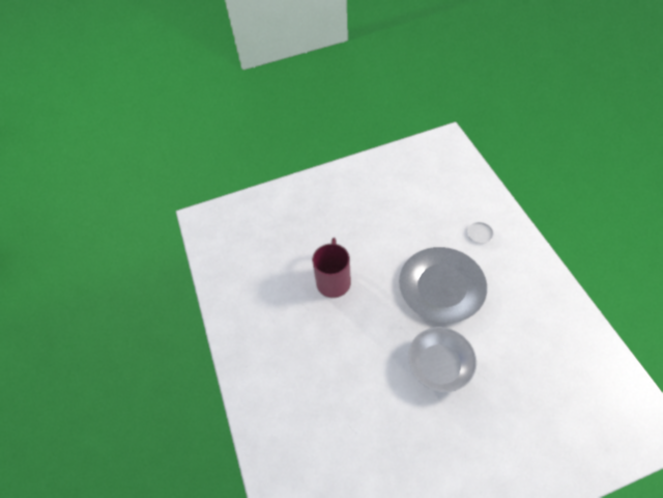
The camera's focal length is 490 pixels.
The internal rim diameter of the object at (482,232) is 5.6 centimeters.
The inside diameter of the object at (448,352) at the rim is 12.4 centimeters.
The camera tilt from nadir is 33°.
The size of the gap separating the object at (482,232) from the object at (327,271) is 28.8 centimeters.
